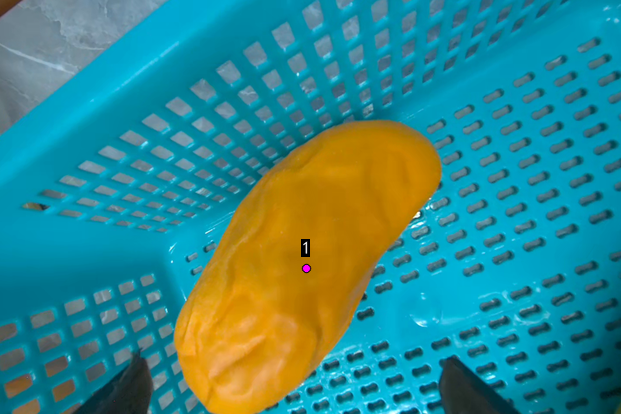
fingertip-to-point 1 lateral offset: 0.4 centimeters right
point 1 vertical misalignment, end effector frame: 1.4 centimeters up
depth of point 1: 11.9 centimeters
